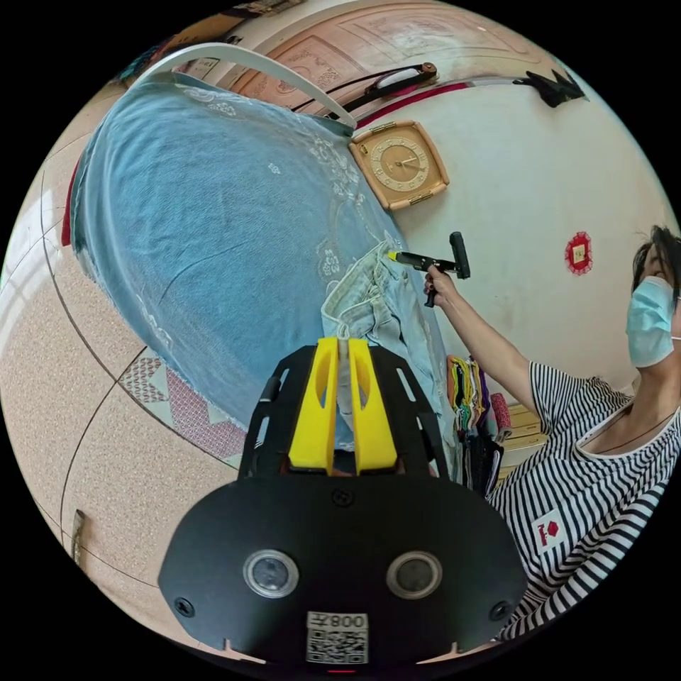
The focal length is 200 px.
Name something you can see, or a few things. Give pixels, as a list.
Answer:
- jeans (376, 312)
- striped shirt (589, 496)

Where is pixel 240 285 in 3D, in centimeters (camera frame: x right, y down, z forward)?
(-9.8, -5.9, 17.3)

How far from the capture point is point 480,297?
1.066 m

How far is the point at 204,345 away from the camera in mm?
169

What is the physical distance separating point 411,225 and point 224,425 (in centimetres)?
126.9

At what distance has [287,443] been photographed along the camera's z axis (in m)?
0.066

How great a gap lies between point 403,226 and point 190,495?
1515 mm

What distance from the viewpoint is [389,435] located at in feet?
0.227

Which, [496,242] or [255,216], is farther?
[496,242]

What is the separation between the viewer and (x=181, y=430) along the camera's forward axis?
491 mm

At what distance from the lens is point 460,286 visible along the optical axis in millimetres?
1068

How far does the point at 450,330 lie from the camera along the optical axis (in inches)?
51.12

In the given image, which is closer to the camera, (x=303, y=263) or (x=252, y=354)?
(x=252, y=354)

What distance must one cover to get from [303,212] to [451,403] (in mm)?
1236

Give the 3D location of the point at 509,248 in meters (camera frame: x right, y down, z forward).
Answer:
(0.928, -0.543, 0.793)

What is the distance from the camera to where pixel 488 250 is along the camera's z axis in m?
0.857

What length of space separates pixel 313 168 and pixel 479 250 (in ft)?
3.285

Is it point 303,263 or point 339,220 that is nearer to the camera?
point 303,263
